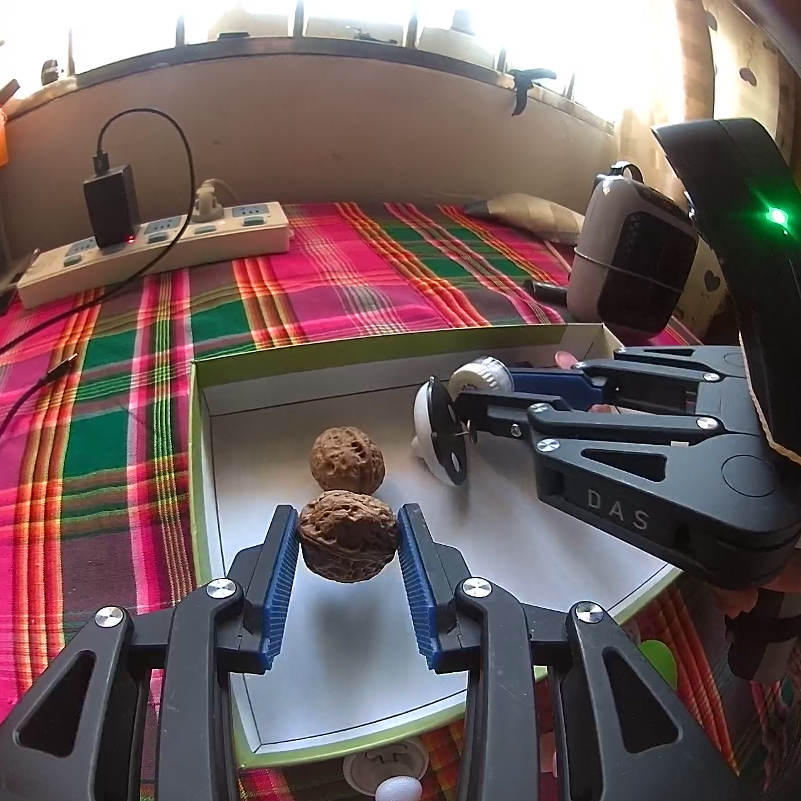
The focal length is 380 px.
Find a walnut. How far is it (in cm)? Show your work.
Pixel: (347, 532)
Edges: (299, 536), (397, 536)
Span in pixels = 397 − 299 = 98 px
True span ≈ 2.8 cm
Distance from the camera = focal length × true span / span in pixels = 380 × 2.8 / 98 = 10.9 cm
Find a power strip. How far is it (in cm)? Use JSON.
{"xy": [255, 229], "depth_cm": 27.3}
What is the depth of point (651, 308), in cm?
22.7
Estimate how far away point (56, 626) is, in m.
0.099
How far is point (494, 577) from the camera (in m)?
0.131
